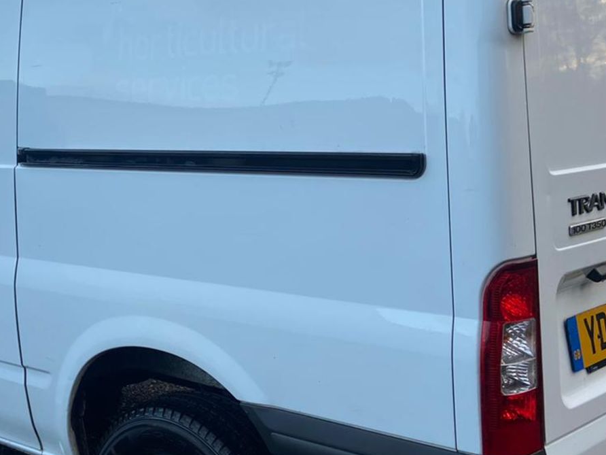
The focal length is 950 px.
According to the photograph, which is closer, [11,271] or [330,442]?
[330,442]

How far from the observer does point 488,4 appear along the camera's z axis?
2082mm

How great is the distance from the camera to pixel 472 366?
2.14 meters

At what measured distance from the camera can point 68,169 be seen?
115 inches

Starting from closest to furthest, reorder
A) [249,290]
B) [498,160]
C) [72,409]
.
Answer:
[498,160]
[249,290]
[72,409]

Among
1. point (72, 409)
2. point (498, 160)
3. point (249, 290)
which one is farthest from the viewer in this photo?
point (72, 409)

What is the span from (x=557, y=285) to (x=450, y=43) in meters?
0.62

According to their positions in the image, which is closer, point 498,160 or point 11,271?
point 498,160

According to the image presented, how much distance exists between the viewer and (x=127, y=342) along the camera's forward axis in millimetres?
2763

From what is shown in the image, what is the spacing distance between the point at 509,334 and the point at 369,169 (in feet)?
1.59

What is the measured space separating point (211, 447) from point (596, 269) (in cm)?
110

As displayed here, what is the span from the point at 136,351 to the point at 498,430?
1147mm

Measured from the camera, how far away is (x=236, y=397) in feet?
8.40

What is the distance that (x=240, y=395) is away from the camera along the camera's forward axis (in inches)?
100

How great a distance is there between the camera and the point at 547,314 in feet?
7.33

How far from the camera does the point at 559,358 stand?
2.30m

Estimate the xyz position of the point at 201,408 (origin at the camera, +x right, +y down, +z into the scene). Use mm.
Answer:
(-287, 503, 2672)

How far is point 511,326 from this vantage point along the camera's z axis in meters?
2.16

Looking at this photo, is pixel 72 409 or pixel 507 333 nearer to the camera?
pixel 507 333

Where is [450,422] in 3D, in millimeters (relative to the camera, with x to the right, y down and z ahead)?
(325, 433, 2198)

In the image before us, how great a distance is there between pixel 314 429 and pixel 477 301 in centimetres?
56

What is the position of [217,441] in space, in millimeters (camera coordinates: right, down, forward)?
(-238, 580, 2621)

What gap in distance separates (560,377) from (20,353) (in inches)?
68.7
